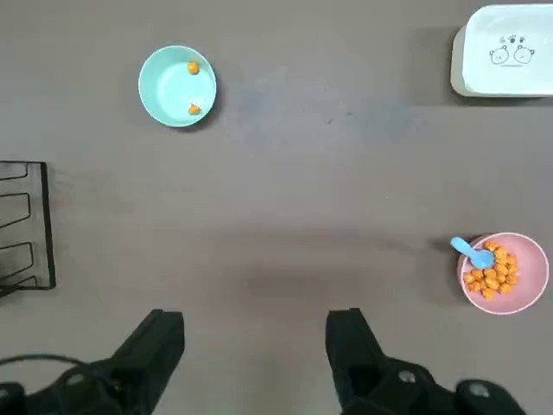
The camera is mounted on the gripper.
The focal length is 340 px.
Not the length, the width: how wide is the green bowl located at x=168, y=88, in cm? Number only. 11.8
